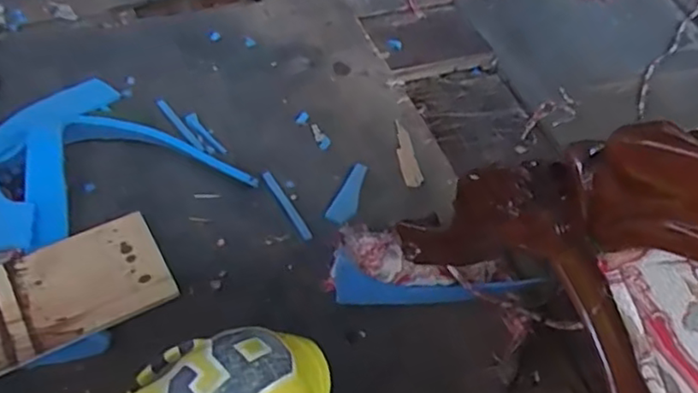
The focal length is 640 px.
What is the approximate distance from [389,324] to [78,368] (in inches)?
17.96

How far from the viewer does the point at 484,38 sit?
5.082ft

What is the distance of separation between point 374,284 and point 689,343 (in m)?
0.708

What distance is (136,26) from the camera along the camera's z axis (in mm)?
1424

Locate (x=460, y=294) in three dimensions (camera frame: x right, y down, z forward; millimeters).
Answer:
(176, 154, 1014)

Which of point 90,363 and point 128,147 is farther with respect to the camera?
point 128,147

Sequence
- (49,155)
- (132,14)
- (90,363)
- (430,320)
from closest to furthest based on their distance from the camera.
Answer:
(90,363) → (430,320) → (49,155) → (132,14)

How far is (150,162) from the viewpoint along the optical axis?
1142 millimetres

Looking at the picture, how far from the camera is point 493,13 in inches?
63.99

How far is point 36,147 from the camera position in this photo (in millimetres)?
1106

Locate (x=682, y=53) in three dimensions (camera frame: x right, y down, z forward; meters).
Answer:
(0.826, -0.355, 1.596)

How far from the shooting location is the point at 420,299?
3.329ft

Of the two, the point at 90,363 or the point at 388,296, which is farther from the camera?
the point at 388,296

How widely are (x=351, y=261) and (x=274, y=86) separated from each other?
49.1 centimetres

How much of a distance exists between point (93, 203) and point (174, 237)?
0.169 meters

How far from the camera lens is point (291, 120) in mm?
1263

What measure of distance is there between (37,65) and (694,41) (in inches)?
61.00

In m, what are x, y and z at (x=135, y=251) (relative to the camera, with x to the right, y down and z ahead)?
(-0.330, 0.085, 0.995)

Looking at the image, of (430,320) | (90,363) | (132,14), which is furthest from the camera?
(132,14)

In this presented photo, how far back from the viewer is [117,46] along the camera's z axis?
133.7cm

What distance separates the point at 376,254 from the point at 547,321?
0.916 ft

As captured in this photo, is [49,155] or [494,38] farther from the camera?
[494,38]

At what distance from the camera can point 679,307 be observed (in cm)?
31.9
